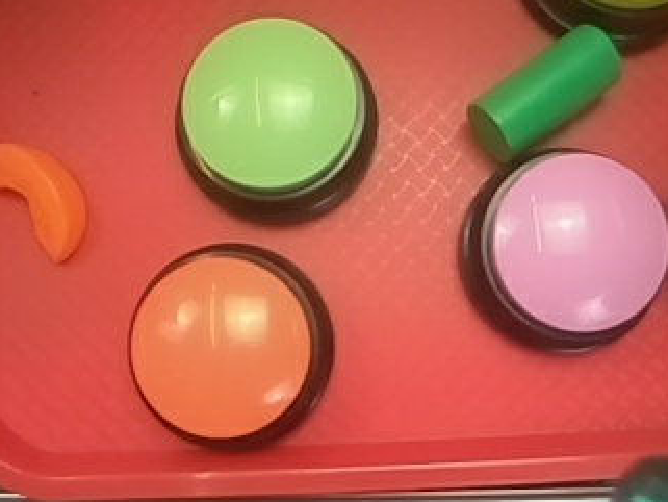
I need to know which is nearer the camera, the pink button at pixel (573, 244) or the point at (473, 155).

pink button at pixel (573, 244)

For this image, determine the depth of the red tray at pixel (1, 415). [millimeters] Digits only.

298

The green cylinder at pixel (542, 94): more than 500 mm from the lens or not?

No

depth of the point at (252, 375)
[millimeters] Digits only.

264

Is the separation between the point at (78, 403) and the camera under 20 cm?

No

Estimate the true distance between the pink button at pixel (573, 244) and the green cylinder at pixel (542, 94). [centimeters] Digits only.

6.5

